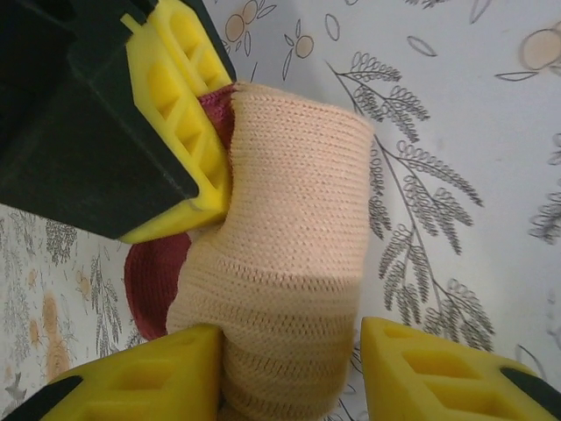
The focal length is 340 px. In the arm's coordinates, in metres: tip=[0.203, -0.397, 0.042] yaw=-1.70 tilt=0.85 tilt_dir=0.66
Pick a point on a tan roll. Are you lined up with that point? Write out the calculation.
Tan roll: pixel (293, 219)
Going straight down, the gripper lands at: (290, 336)
Gap right in the image ≈ 0.010 m
Gap up in the image ≈ 0.031 m
Image right, in the arm's axes = (cos(yaw), sin(yaw)) = (cos(-1.70), sin(-1.70)) = (-0.129, -0.992)
Image up, in the arm's axes = (-sin(yaw), cos(yaw)) = (0.992, -0.129)
Move = gap right · image right + gap up · image up = 0.010 · (-0.129, -0.992) + 0.031 · (0.992, -0.129) = (0.029, -0.014) m
New position = tip + move = (0.203, -0.397) + (0.029, -0.014) = (0.232, -0.411) m
Distance to move = √(0.029² + (-0.014)²) = 0.032 m
Lined up (within 0.02 m)? 0.032 ≥ 0.02, so no
